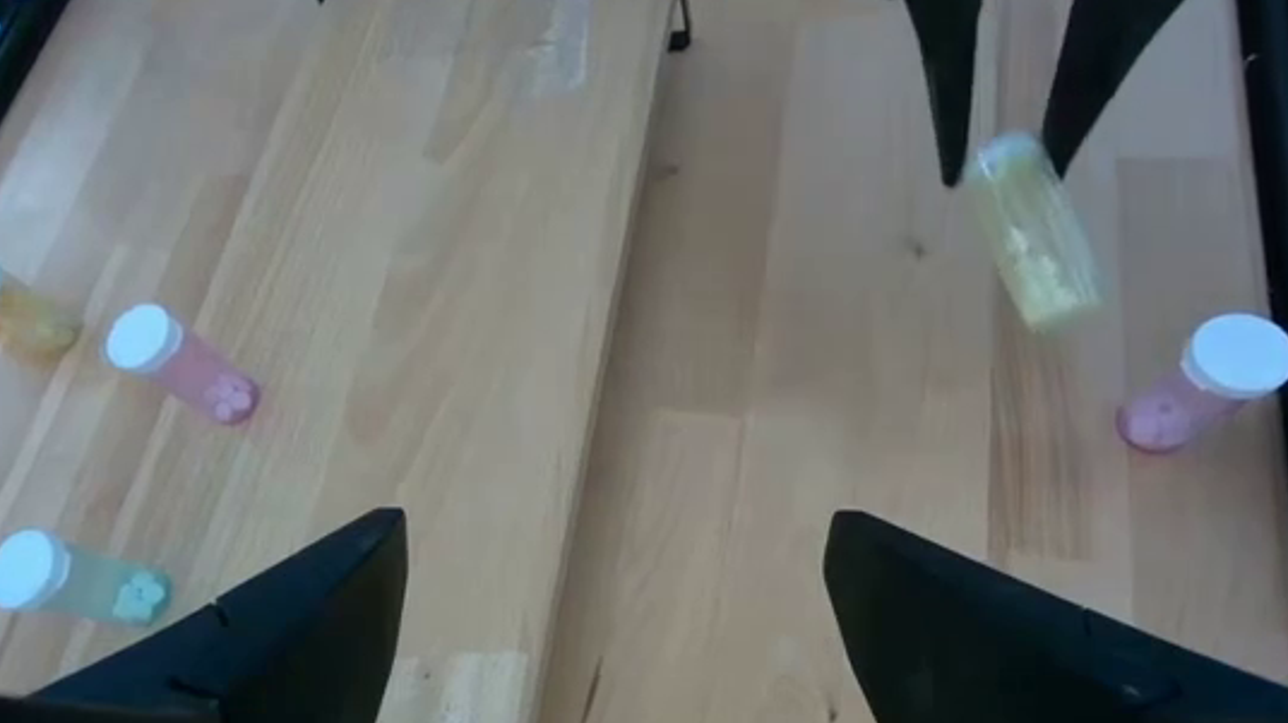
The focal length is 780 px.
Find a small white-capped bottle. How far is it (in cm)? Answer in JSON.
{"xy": [46, 575], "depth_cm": 25.6}
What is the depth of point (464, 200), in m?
0.352
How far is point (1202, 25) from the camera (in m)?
0.351
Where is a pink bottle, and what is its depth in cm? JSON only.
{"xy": [154, 347], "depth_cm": 28.4}
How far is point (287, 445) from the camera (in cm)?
32.6
